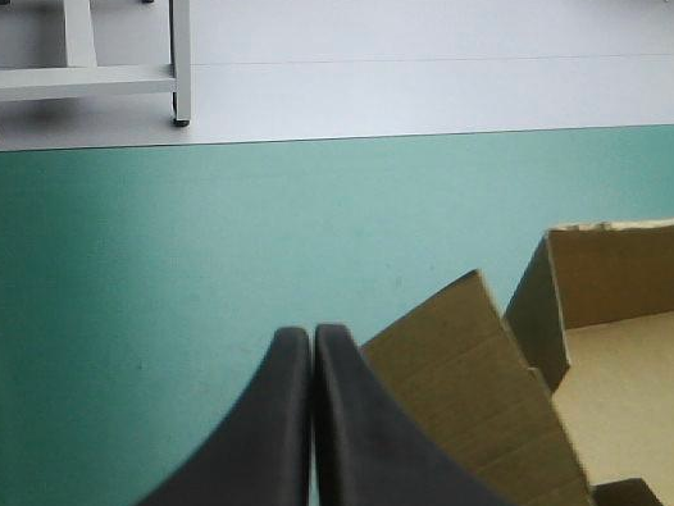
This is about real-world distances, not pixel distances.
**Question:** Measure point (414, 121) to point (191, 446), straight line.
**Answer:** approximately 62.0 in

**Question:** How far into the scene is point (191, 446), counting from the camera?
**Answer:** approximately 14.8 in

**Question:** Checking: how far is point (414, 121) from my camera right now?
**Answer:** approximately 72.3 in

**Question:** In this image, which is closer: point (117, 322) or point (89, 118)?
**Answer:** point (117, 322)

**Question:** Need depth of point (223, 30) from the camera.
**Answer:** approximately 81.9 in

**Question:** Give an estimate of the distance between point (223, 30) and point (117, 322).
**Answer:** approximately 72.9 in

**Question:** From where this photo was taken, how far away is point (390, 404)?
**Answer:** approximately 3.6 in

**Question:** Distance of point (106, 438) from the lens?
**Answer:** approximately 14.5 in

